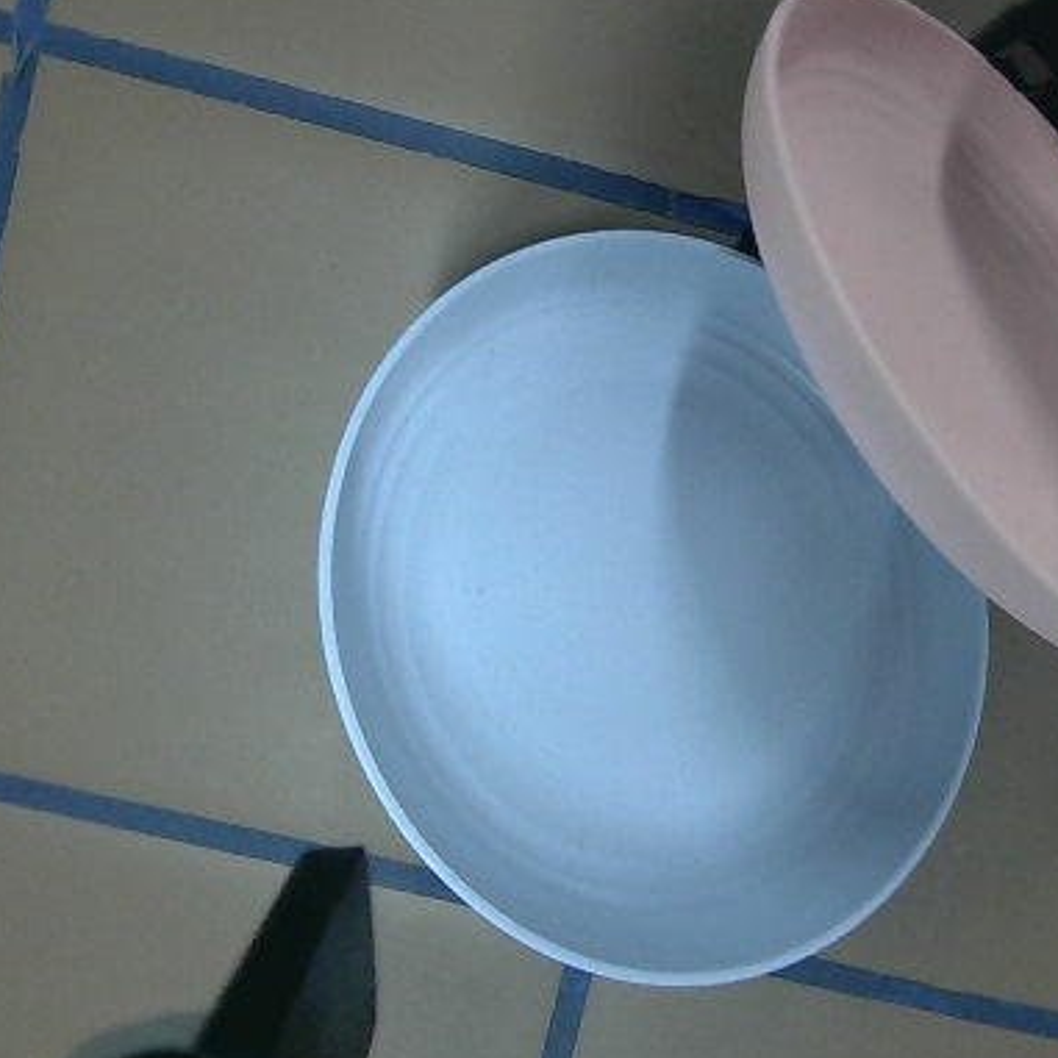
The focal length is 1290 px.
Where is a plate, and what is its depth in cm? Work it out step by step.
Pixel: (659, 662)
Edges: (424, 315), (839, 935)
Size in the image = sqrt((839 - 424)^2 + (935 - 315)^2) = 746 px
Actual size: about 19.9 cm
Depth = focal length * actual size / size in the image = 1290 * 19.9 / 746 = 34.4 cm
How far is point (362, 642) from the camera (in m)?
0.333
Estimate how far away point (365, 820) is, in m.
0.428
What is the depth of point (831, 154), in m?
0.332
